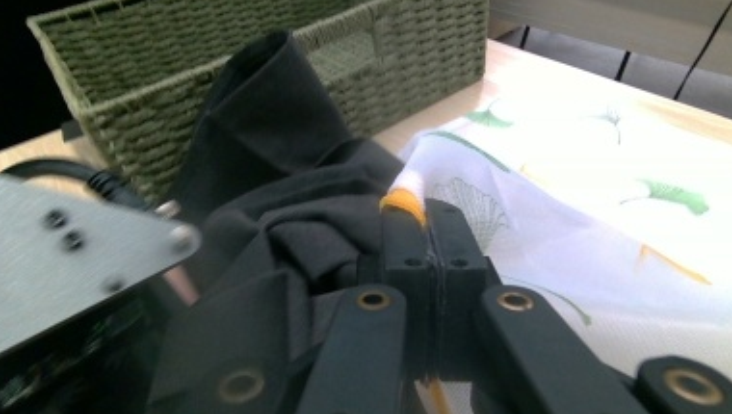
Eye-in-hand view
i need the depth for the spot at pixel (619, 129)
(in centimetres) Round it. 38 cm
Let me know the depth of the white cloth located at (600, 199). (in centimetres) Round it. 32 cm
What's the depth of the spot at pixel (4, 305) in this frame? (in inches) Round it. 4 in
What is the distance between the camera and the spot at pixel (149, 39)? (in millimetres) 484 mm
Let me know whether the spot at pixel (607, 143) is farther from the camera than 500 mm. no
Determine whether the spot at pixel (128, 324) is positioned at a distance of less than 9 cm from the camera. no
